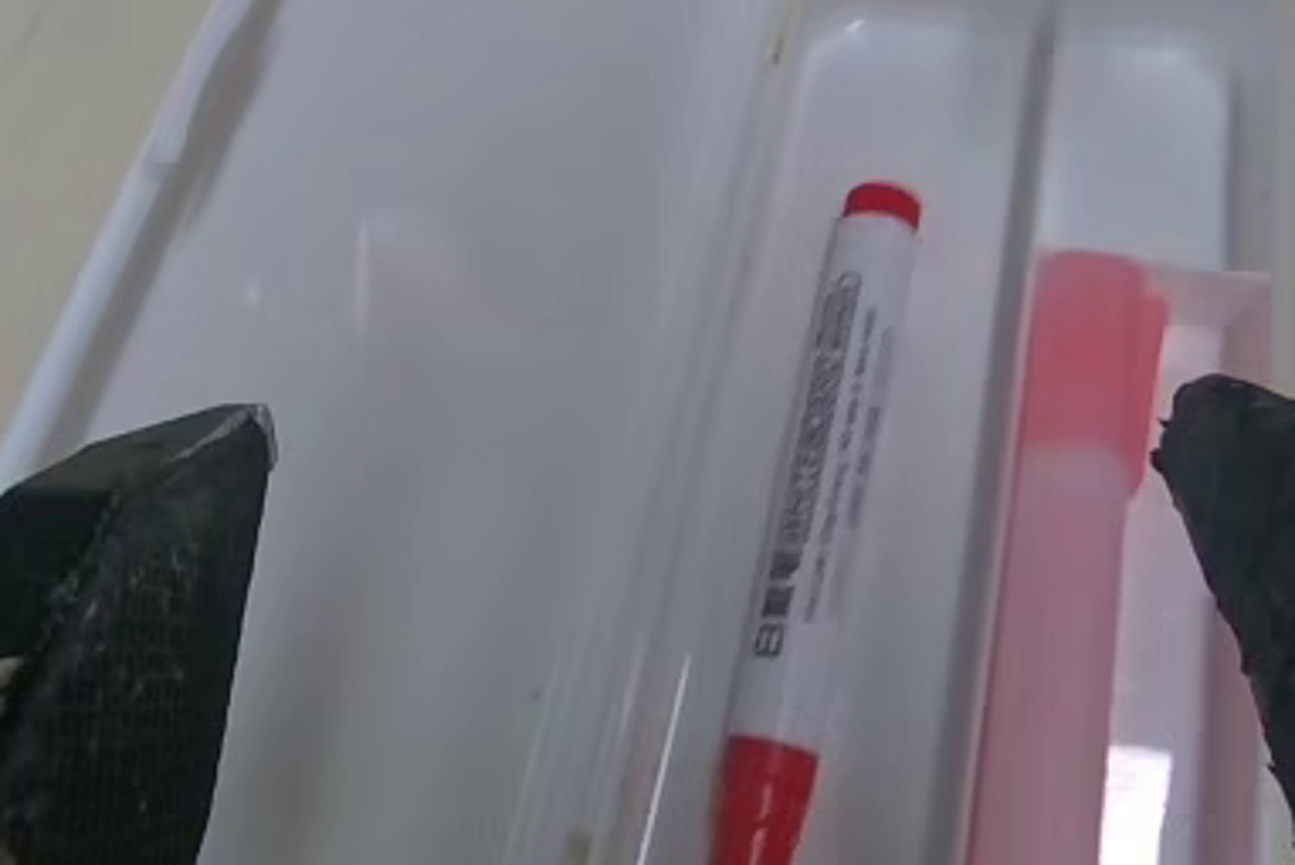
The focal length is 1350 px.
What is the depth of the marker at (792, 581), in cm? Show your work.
True size ≈ 1.3 cm
Edge pixels: (759, 575), (842, 592)
Apparent size = √((842 − 759)² + (592 − 575)²) = 85 px
Depth = focal length × true size ÷ apparent size = 1350 × 1.3 ÷ 85 = 20.6 cm
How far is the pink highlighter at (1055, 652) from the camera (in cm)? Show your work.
True size ≈ 1.8 cm
Edge pixels: (993, 645), (1115, 659)
Apparent size = √((1115 − 993)² + (659 − 645)²) = 123 px
Depth = focal length × true size ÷ apparent size = 1350 × 1.8 ÷ 123 = 19.8 cm
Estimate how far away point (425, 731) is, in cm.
18.6
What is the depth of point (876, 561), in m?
0.210
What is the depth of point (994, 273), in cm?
23.4
